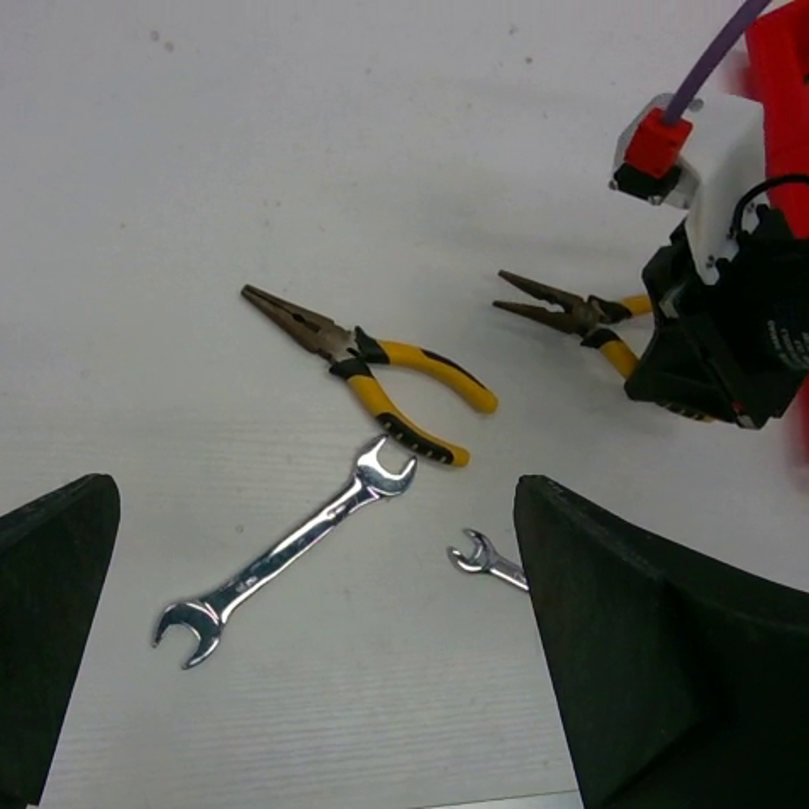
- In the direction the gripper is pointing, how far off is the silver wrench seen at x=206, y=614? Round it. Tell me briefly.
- Estimated 5 cm.
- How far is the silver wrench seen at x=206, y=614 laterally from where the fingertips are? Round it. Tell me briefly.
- Probably 6 cm to the left.
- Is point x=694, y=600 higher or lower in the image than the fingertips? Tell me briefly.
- In the image, point x=694, y=600 appears lower than the fingertips.
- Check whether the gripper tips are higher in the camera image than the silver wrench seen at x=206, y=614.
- Yes.
